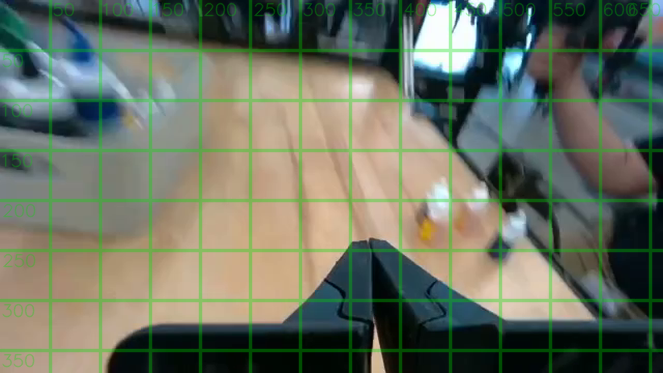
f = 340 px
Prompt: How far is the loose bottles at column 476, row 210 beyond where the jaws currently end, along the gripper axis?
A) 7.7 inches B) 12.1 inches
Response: A

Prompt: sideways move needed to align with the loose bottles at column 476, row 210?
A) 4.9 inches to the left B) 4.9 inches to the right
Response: B

